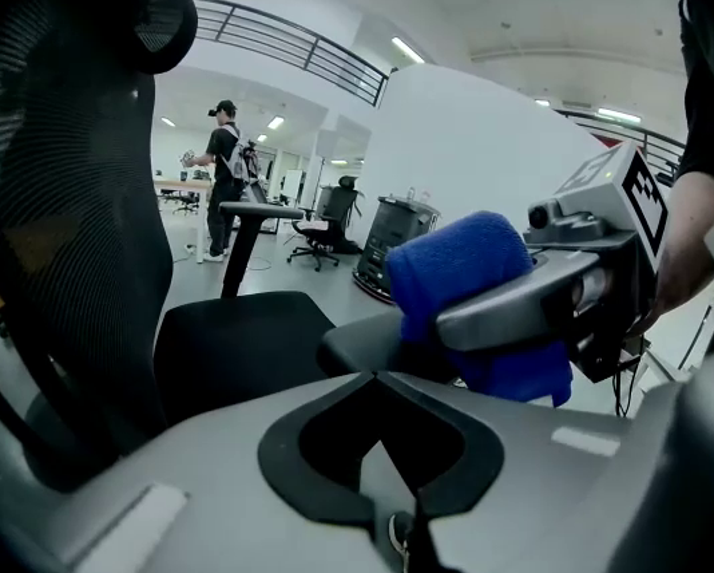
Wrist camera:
The estimated depth of the spot at (256, 115) from the camera is 3.46 m.
Along the optical axis, the person at pixel (225, 169) lies beyond the spot at (412, 285) by 1.41 m.
From where the picture was taken, the spot at (297, 158) is about 6.31 m away.
